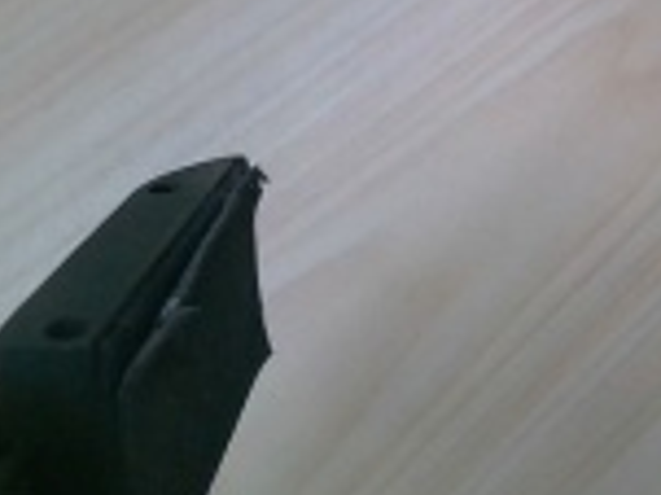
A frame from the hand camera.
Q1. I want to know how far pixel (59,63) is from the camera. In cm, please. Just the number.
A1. 20.3

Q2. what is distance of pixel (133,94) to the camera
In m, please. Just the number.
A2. 0.203

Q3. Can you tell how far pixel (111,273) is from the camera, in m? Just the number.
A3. 0.080

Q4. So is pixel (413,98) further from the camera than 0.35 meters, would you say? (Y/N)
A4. N.

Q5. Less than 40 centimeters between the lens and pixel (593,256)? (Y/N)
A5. Y.

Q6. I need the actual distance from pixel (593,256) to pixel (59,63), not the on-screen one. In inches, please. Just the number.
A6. 4.7

